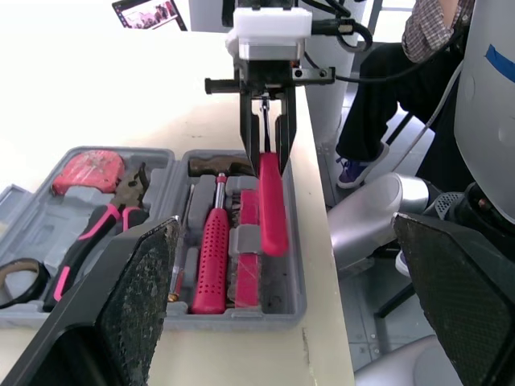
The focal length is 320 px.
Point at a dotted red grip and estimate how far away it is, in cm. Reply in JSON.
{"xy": [210, 297], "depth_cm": 22.0}
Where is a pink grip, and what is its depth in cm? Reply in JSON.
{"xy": [272, 213], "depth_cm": 23.1}
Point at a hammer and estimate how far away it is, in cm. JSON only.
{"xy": [231, 165], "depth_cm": 33.1}
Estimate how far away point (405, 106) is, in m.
1.031
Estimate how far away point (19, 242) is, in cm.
25.2
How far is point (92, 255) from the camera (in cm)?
24.5
